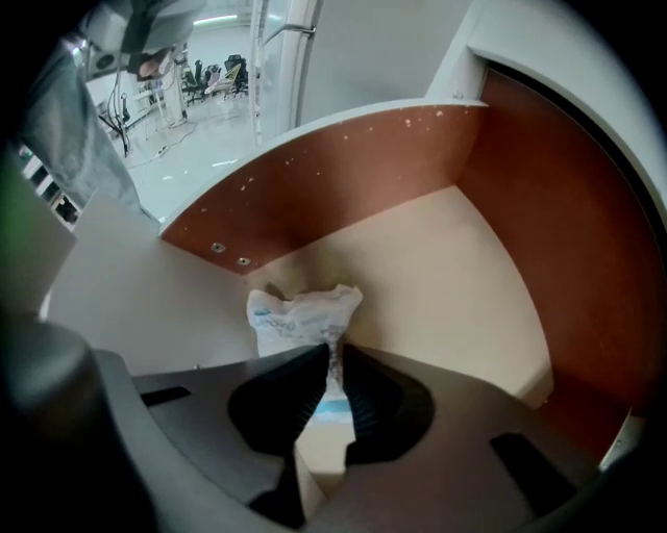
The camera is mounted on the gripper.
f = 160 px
camera-to-open desk drawer near <459, 272> distance (millimeters):
123
camera-to-crumpled white wrapper near <299, 313> distance (millimeters):
121
camera-to-pixel <257, 376> distance (millimeters):
59
camera-to-pixel <264, 299> distance (millimeters):
127
camera-to-pixel <450, 303> distance (millimeters):
119
camera-to-pixel <473, 281> distance (millimeters):
117
pixel <427, 347> z distance from camera (millimeters):
114
pixel <293, 316> camera range (millimeters):
122
